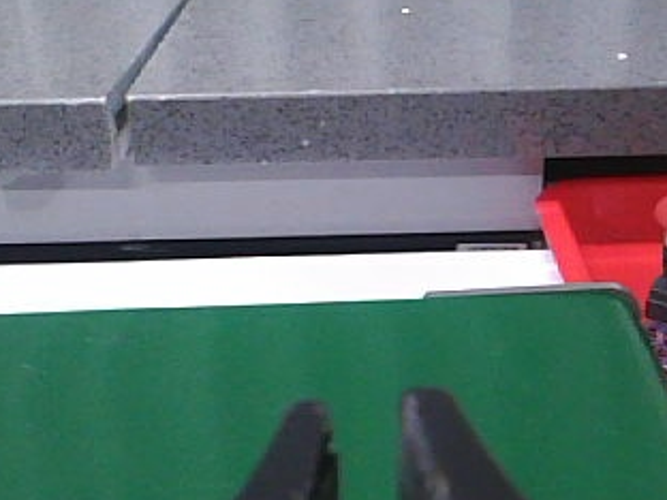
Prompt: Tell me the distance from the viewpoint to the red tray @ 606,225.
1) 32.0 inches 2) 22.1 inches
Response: 2

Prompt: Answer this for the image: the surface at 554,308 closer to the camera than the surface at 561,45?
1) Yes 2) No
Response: 1

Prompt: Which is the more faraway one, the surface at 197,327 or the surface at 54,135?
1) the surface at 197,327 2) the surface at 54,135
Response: 2

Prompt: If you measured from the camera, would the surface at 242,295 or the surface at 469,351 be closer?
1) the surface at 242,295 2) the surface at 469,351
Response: 2

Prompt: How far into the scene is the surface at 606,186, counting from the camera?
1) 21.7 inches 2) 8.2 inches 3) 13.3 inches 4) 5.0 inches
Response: 1

